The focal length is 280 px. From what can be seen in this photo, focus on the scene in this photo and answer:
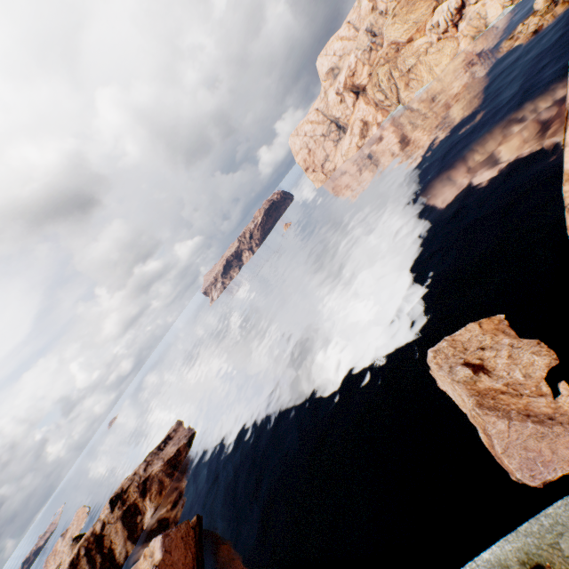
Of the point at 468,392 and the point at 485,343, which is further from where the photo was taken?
the point at 485,343

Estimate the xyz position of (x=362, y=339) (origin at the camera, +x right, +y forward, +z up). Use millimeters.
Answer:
(11792, 43125, -8288)

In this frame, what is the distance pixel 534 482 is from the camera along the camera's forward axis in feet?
61.5

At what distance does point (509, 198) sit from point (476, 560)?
37725mm

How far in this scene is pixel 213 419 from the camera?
235 feet

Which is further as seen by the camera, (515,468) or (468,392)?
(468,392)

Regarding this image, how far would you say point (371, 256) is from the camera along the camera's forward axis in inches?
2242

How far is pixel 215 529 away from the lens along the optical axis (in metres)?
43.7

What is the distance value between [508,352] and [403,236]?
30962 mm

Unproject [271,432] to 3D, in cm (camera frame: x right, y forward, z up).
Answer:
(-215, 4747, -2470)

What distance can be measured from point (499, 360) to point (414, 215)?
3465 cm

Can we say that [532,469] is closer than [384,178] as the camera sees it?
Yes

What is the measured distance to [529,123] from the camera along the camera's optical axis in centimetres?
4244

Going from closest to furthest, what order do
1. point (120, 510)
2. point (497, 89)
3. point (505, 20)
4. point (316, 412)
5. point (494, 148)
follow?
point (316, 412) < point (494, 148) < point (497, 89) < point (120, 510) < point (505, 20)

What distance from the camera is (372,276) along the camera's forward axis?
51906 mm

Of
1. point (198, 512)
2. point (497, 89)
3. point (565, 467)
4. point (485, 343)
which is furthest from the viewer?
point (497, 89)

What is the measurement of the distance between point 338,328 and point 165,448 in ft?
203

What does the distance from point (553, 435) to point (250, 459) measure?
41.8 m

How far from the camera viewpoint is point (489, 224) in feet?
120

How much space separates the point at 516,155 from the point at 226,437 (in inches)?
2774

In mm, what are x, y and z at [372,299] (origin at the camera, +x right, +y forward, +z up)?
(14711, 47312, -2440)

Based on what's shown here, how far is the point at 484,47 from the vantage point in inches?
3044

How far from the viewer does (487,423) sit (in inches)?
854
